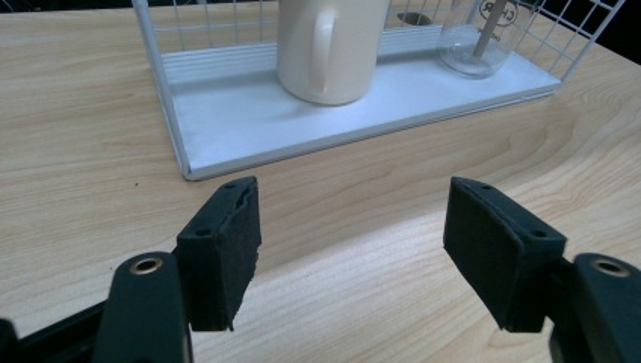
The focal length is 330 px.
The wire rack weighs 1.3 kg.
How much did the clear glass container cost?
I can't tell its price from the photo.
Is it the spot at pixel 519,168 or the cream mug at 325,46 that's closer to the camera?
the cream mug at 325,46
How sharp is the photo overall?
A little soft and grainy
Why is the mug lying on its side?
The mug isn't on its side; it is standing upright.
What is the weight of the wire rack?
1.3 kg
